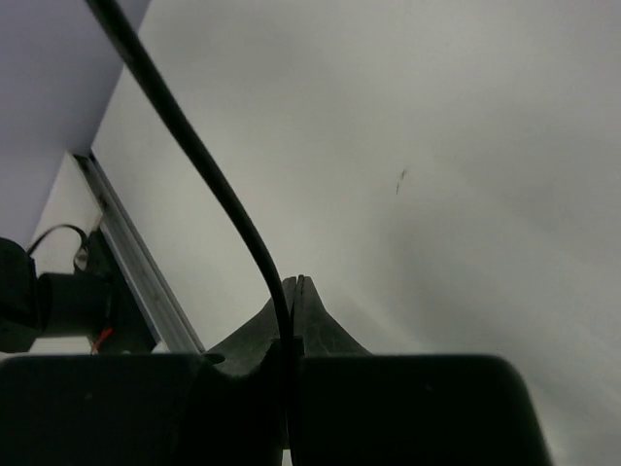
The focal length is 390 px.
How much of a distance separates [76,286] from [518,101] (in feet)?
1.276

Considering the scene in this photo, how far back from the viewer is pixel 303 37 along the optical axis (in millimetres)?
271

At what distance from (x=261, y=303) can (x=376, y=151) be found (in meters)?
0.124

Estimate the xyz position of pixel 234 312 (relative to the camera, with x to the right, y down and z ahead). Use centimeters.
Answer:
(-5.5, 5.7, 27.6)

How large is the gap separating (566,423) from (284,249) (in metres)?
0.170

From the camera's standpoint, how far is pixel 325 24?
25.9 centimetres

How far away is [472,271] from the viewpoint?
173 millimetres

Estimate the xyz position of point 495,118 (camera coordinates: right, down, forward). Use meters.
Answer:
(0.085, -0.053, 0.176)

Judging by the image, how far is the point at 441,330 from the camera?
0.178 m

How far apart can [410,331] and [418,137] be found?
0.326ft

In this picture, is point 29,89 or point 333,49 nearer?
point 333,49

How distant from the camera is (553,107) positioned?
0.529ft

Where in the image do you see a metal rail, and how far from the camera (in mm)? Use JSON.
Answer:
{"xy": [140, 257], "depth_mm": 383}

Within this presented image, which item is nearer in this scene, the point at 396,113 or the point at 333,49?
the point at 396,113

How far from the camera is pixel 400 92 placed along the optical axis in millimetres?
212

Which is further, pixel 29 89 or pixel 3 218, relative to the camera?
pixel 3 218

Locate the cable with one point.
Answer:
[208,165]

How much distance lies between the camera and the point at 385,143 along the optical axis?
0.214 metres

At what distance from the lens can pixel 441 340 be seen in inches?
6.98
